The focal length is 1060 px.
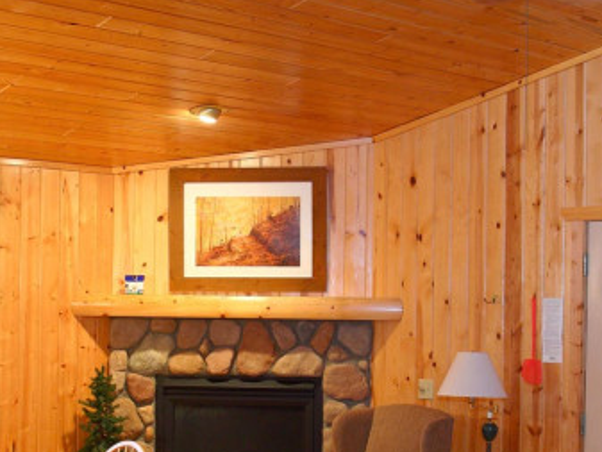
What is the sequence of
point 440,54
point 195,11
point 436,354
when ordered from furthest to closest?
point 436,354, point 440,54, point 195,11

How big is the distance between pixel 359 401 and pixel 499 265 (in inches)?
49.6

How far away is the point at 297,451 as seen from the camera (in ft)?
20.9

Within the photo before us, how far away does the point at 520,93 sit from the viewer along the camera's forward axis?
5596 millimetres

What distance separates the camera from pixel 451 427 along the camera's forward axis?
5389 millimetres

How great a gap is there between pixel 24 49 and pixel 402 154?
2.49m

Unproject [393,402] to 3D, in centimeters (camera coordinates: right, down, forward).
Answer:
(54, 103, 612)

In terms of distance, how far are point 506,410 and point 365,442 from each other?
0.83 m

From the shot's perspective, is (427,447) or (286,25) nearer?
(286,25)

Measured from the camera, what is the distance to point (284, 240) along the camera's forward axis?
6.42m

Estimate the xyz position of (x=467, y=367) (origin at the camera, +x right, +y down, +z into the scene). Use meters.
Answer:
(0.82, 0.70, 5.23)

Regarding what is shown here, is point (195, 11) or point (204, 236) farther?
point (204, 236)

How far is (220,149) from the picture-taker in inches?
255

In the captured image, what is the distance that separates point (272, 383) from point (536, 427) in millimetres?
1733

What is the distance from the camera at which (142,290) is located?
6.66 metres

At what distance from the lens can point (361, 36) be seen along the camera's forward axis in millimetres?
4589

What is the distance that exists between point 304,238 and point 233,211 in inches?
18.6

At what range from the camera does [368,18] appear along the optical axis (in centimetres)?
437

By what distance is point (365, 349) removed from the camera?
6285mm

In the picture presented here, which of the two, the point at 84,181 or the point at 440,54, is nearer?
the point at 440,54

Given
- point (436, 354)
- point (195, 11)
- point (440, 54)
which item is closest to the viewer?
point (195, 11)

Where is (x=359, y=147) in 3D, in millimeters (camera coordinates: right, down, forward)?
(353, -464, 6399)

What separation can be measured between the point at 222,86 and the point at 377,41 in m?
0.86
